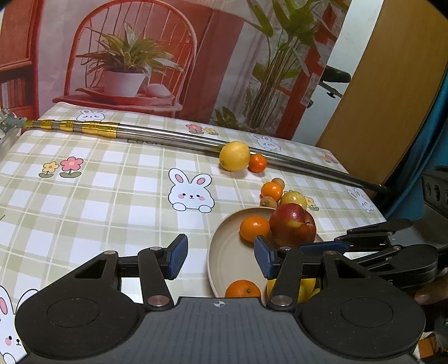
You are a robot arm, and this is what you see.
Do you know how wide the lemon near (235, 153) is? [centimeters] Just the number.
5.4
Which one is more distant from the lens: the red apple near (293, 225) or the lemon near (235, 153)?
lemon
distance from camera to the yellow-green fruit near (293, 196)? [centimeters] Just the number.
31.2
